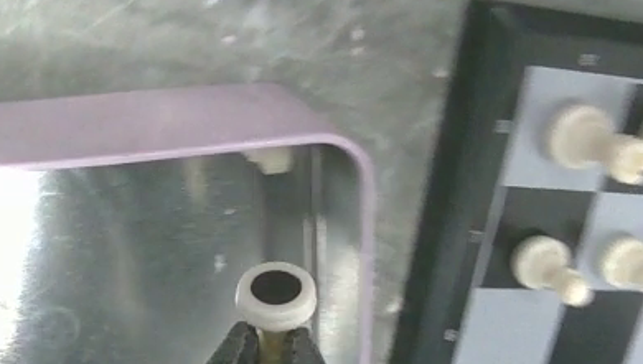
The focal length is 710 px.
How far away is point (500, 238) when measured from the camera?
203mm

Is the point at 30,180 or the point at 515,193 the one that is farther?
the point at 515,193

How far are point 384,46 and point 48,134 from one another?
0.299ft

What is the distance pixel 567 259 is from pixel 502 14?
0.252 ft

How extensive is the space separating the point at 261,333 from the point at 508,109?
9.5cm

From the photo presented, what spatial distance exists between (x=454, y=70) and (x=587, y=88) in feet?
0.117

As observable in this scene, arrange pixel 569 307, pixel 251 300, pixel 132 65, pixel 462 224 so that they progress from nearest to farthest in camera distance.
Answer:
pixel 251 300 < pixel 132 65 < pixel 462 224 < pixel 569 307

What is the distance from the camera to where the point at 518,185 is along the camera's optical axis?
0.199m

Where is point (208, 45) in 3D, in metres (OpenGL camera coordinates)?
(-0.028, 0.033, -0.180)

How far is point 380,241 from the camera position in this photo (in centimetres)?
20.9

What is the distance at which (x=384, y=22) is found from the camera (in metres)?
0.190

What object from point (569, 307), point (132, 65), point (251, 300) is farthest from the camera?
point (569, 307)

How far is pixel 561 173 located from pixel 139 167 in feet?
0.379

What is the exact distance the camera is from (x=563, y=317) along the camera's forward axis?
220 millimetres

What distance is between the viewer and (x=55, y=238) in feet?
0.596

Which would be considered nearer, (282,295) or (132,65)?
(282,295)

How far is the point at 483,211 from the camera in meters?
0.198

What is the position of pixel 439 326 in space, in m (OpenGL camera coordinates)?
(0.035, -0.043, -0.208)

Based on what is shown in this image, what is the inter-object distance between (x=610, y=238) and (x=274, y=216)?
0.334ft

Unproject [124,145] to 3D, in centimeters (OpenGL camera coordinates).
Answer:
(-3.7, 0.7, -13.4)

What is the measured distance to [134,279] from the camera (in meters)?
0.191

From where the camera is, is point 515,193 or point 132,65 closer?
point 132,65

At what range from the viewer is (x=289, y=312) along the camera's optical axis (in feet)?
0.444
